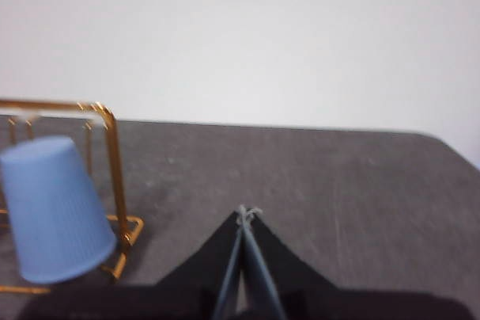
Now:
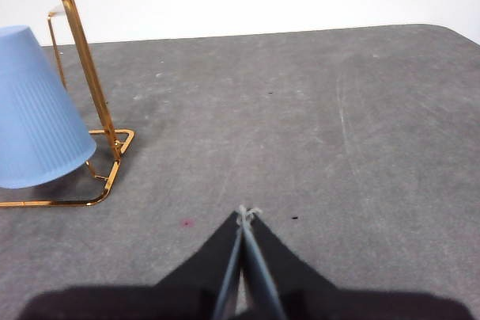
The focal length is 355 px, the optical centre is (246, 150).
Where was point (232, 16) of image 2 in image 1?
[243, 108]
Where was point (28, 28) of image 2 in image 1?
[73, 143]
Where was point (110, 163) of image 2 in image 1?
[117, 254]
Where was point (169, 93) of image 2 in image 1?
[180, 181]
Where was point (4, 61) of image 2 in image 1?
[49, 173]
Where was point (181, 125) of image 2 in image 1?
[188, 218]
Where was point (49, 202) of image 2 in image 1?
hidden
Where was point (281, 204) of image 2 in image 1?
hidden
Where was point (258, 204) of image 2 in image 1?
hidden
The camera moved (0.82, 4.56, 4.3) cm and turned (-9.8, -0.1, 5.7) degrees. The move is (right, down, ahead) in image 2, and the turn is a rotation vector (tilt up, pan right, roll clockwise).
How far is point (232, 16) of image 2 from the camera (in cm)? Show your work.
Same point in image 1: (243, 108)
Lens distortion: small
Without the rotation = (243, 108) rotated by (9.8, 0.1, -5.7) degrees = (236, 45)
Parallax in y = 45 - 16 = 29 px
Pixels from centre = 45 - 150 = -105 px
Depth = (focal length * move down - pixels from centre * move ahead) / parallax = (355 * 4.56 - (-105) * 4.3) / 29 = (1618.8 - (-451.5)) / 29 = 2070.3 / 29 = 71.4 cm
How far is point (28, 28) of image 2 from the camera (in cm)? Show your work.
Same point in image 1: (73, 143)
Lens distortion: small
Without the rotation = (73, 143) rotated by (9.8, 0.1, -5.7) degrees = (68, 99)
Parallax in y = 99 - 28 = 71 px
Pixels from centre = 99 - 150 = -51 px
Depth = (focal length * move down - pixels from centre * move ahead) / parallax = (355 * 4.56 - (-51) * 4.3) / 71 = (1618.8 - (-219.3)) / 71 = 1838.1 / 71 = 25.9 cm
